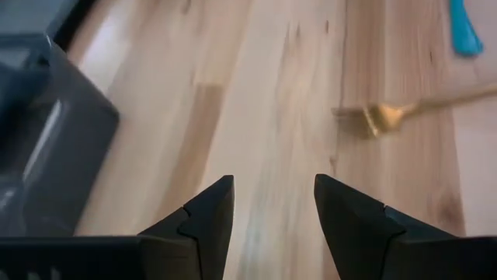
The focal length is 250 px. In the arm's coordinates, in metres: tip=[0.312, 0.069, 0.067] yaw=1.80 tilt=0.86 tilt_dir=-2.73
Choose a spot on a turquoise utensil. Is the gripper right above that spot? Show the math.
Turquoise utensil: pixel (467, 43)
Going straight down, the gripper lands at: (288, 219)
Offset right in the image ≈ 0.149 m
Offset up in the image ≈ 0.124 m
Image right, in the arm's axes = (cos(yaw), sin(yaw)) = (cos(1.80), sin(1.80)) = (-0.227, 0.974)
Image up, in the arm's axes = (-sin(yaw), cos(yaw)) = (-0.974, -0.227)
Move = offset right × image right + offset up × image up = 0.149 × (-0.227, 0.974) + 0.124 × (-0.974, -0.227) = (-0.155, 0.117) m
Goal = tip + move = (0.312, 0.069) + (-0.155, 0.117) = (0.157, 0.186) m
Distance to move = √((-0.155)² + 0.117²) = 0.194 m
Lined up (within 0.02 m)? 0.194 ≥ 0.02, so no
